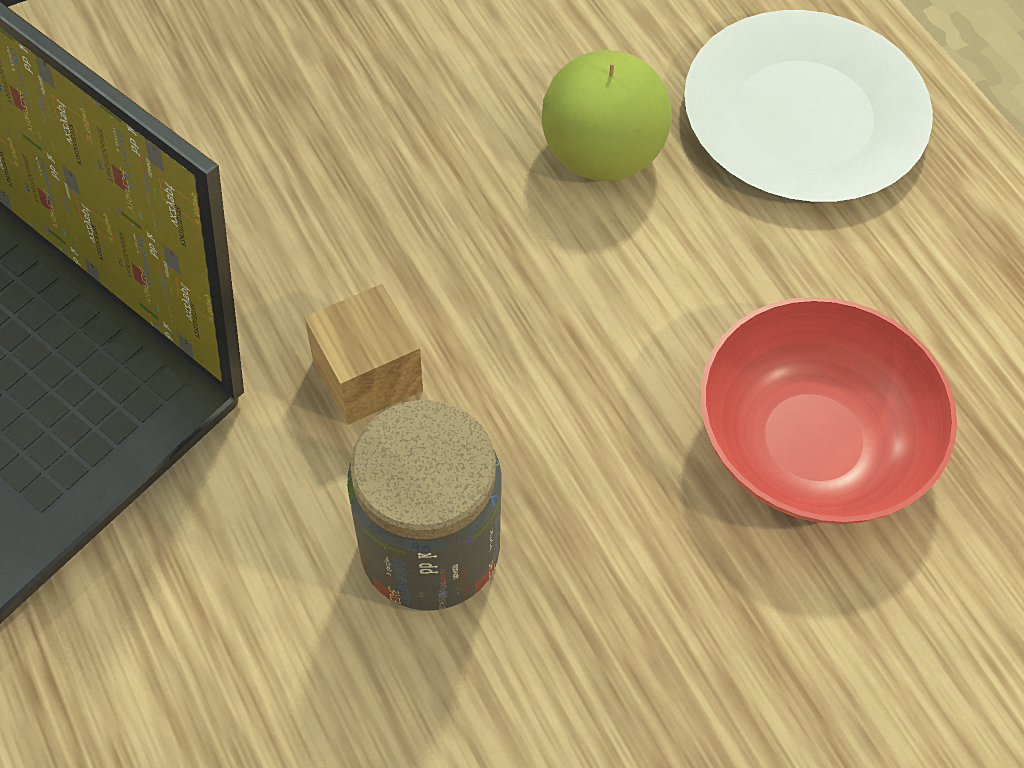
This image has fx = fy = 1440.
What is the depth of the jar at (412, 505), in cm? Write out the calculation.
Real span ≈ 7.6 cm
Opposite edges: (350, 505), (500, 505)
Apparent span = 500 - 350 = 150 px
Depth = focal length · real span / apparent span = 1440 · 7.6 / 150 = 73.0 cm
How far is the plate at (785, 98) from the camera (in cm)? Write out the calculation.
Real span ≈ 16.5 cm
Opposite edges: (688, 72), (928, 138)
Apparent span = √((928 - 688)² + (138 - 72)²) = 249 px
Depth = focal length · real span / apparent span = 1440 · 16.5 / 249 = 95.4 cm
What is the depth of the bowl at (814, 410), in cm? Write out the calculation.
Real span ≈ 14.3 cm
Opposite edges: (702, 410), (955, 410)
Apparent span = 955 - 702 = 253 px
Depth = focal length · real span / apparent span = 1440 · 14.3 / 253 = 81.4 cm
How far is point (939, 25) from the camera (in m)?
2.066
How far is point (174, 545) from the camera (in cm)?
81.2
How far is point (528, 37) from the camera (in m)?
1.005
